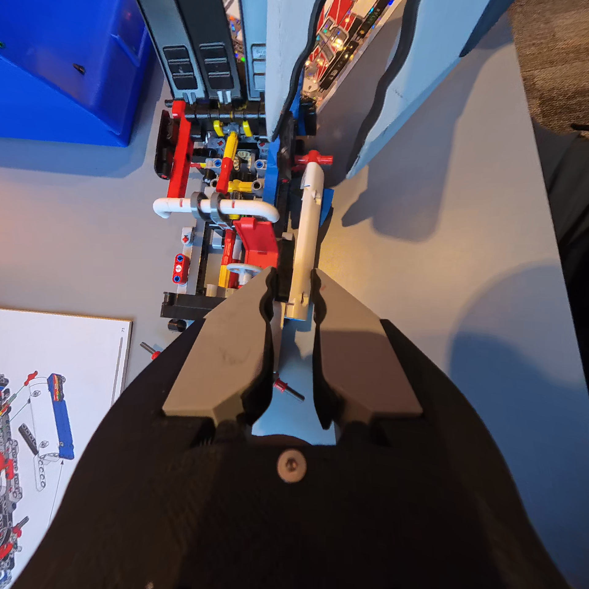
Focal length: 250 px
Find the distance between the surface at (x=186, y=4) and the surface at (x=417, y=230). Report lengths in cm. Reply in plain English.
Taking depth into account, the surface at (x=186, y=4) and the surface at (x=417, y=230) are 18.9 centimetres apart.
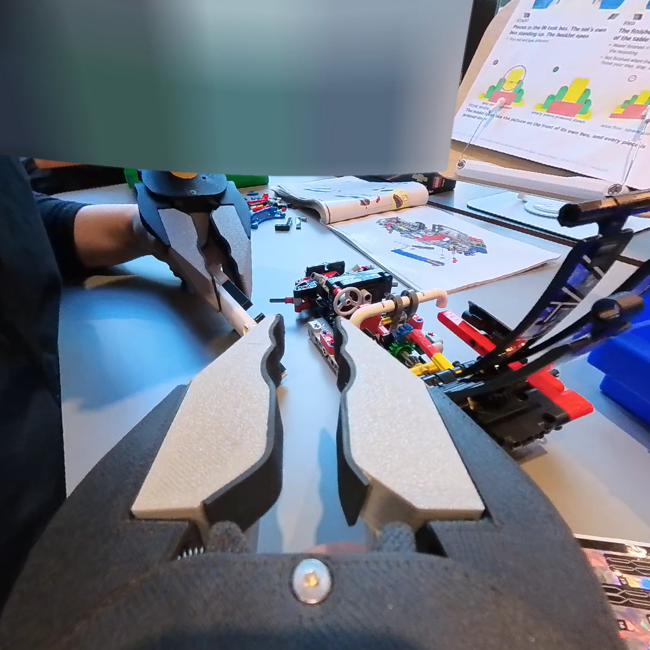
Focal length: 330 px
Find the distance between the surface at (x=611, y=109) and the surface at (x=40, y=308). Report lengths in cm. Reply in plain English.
Taking depth into account, the surface at (x=611, y=109) and the surface at (x=40, y=308) are 61.3 centimetres apart.
